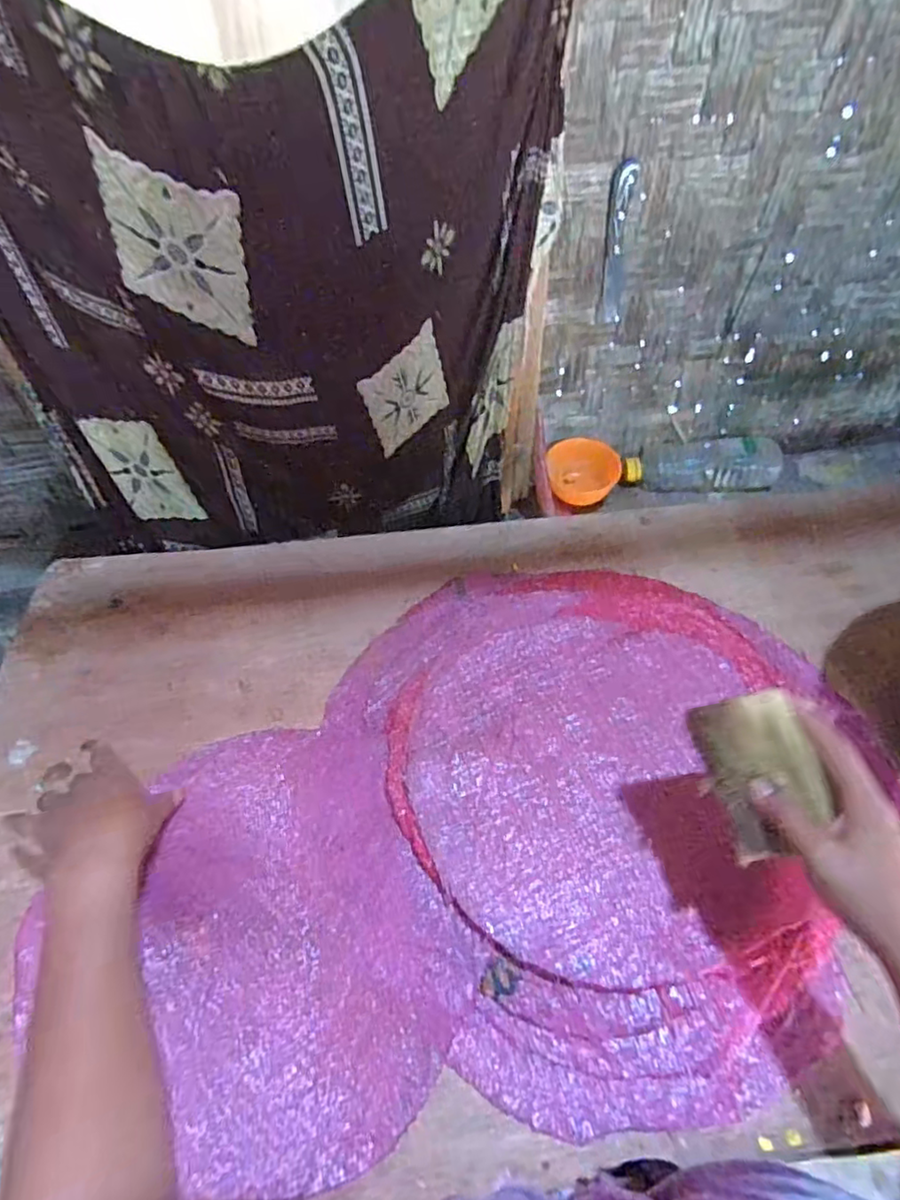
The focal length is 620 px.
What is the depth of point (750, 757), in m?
0.404
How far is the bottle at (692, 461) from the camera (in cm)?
95.4
